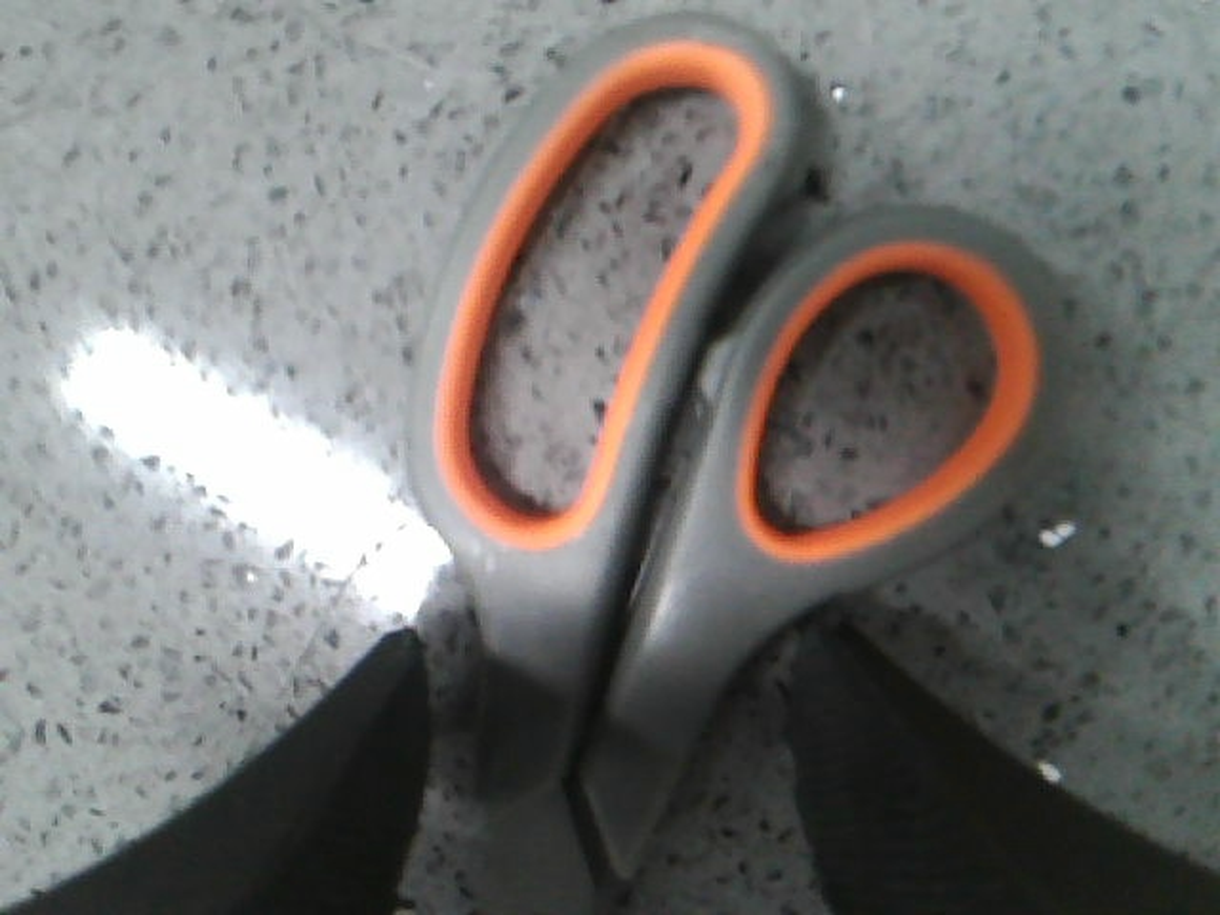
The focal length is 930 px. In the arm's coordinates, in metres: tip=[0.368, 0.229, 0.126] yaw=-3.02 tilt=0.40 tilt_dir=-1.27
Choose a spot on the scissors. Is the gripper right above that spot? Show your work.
Scissors: at (572, 631)
Where the gripper would land: (624, 686)
Offset right in the picture ≈ -0.006 m
Offset up in the picture ≈ 0.007 m
Picture right, in the arm's axes = (cos(yaw), sin(yaw)) = (cos(-3.02), sin(-3.02)) = (-0.993, -0.121)
Picture up, in the arm's axes = (-sin(yaw), cos(yaw)) = (0.121, -0.993)
Move = offset right · picture right + offset up · picture up = -0.006 · (-0.993, -0.121) + 0.007 · (0.121, -0.993) = (0.007, -0.006) m
New position = tip + move = (0.368, 0.229) + (0.007, -0.006) = (0.375, 0.223) m
Length of the move = √(0.007² + (-0.006)²) = 0.009 m
Lined up (within 0.02 m)? 0.009 < 0.02, so yes
